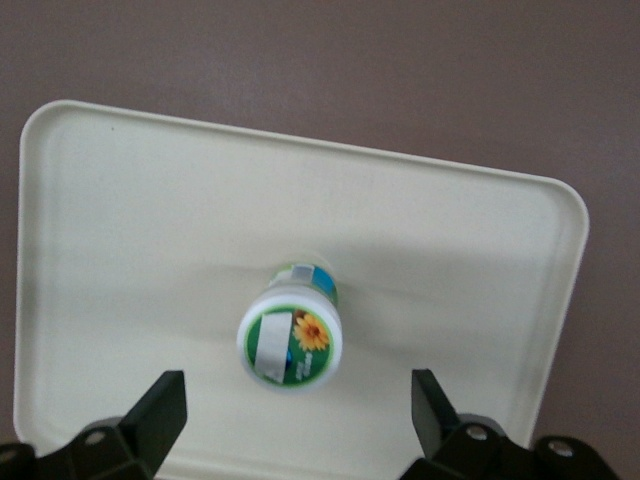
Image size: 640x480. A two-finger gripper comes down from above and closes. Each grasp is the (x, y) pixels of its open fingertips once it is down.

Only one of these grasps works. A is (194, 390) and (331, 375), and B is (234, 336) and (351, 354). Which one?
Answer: B

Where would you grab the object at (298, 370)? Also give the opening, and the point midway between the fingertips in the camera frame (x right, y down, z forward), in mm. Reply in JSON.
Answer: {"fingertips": [[231, 307], [358, 339]], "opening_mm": 76, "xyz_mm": [-17, 48, 225]}

